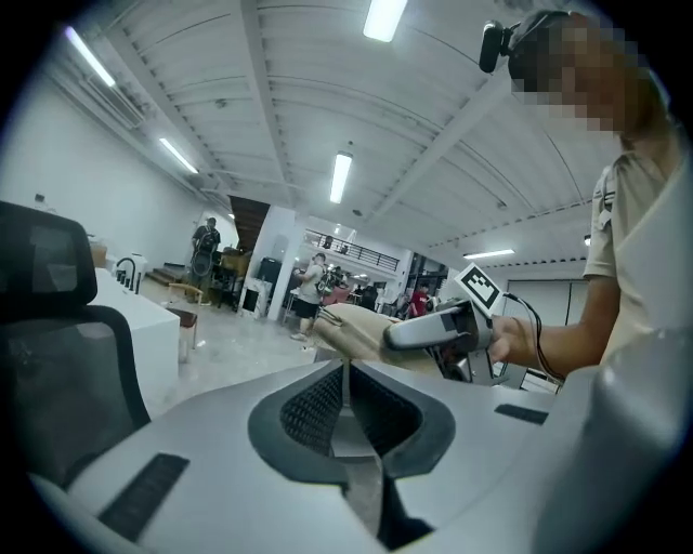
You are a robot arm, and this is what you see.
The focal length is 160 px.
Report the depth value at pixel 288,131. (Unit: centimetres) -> about 169.9 cm
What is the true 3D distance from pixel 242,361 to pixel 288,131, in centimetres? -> about 299.8 cm
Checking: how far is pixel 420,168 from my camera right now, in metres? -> about 1.655 m
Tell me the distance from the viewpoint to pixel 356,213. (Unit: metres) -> about 3.013 m
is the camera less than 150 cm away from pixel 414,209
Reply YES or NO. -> NO
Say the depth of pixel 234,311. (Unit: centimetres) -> about 311.9 cm
